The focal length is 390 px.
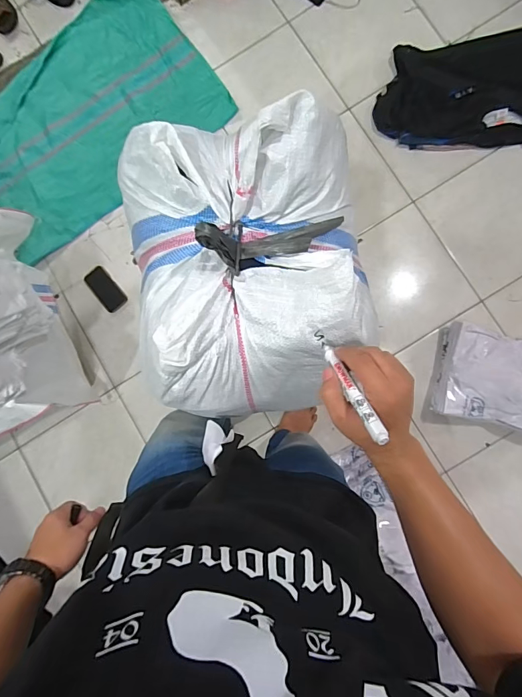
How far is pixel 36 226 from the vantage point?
1417mm

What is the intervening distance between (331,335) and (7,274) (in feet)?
2.771

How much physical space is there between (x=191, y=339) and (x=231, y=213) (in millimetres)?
182

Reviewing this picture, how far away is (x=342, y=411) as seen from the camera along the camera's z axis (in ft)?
1.315

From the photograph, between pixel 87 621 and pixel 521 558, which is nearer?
pixel 87 621

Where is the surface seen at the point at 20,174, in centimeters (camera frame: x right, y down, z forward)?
(-88.4, -64.5, 145.6)

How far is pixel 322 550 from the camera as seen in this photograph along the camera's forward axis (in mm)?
346

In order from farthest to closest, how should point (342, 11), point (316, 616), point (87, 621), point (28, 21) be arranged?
point (28, 21) > point (342, 11) > point (316, 616) > point (87, 621)

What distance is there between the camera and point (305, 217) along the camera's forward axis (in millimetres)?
535

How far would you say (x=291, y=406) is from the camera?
1.969 ft

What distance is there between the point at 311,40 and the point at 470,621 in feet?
5.533

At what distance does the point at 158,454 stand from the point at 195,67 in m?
1.408

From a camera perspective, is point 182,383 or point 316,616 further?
point 182,383

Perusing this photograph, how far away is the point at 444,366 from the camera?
1.223 metres

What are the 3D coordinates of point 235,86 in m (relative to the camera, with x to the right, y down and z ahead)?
(-0.092, -0.953, 1.387)

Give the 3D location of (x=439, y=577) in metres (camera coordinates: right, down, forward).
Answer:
(0.168, 0.214, 0.374)

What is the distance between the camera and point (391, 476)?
410 mm

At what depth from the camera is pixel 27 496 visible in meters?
1.466

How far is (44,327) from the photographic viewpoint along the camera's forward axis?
3.632 feet

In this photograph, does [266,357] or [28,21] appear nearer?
[266,357]

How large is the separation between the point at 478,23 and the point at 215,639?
186.0 centimetres

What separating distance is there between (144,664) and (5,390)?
35.13 inches

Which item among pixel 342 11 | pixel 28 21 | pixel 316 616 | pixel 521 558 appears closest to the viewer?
pixel 316 616
